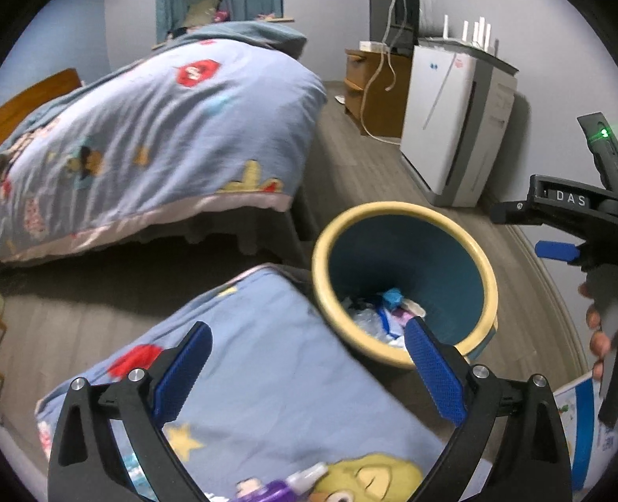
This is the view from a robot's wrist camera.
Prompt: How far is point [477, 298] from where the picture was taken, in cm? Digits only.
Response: 29

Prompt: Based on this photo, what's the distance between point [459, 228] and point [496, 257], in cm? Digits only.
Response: 50

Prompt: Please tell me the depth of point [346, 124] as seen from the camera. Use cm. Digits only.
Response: 135

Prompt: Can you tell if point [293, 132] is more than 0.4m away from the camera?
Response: No.

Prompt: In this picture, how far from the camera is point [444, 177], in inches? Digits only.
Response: 28

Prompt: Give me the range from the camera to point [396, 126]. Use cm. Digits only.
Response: 118

